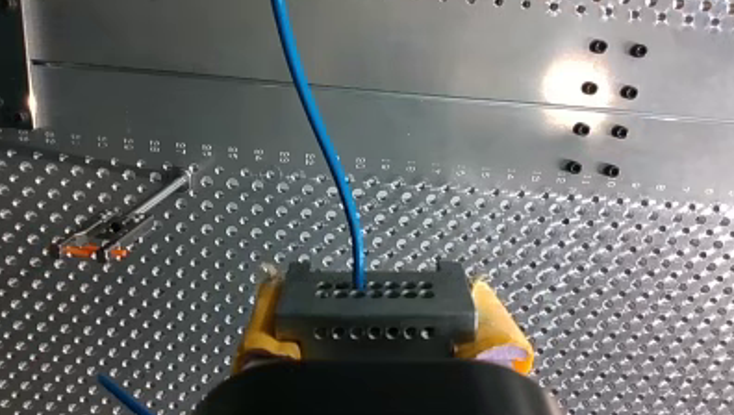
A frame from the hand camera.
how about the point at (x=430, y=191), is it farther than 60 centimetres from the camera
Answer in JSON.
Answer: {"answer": false}
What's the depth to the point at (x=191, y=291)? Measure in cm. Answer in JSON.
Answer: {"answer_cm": 46.9}
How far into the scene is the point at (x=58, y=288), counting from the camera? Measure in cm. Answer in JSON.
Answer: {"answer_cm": 46.8}
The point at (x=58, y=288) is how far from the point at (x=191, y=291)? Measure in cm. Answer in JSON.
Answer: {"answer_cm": 11.1}
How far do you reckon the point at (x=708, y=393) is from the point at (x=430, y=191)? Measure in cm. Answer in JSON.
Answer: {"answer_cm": 32.1}
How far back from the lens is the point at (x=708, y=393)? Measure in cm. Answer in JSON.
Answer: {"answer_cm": 50.3}
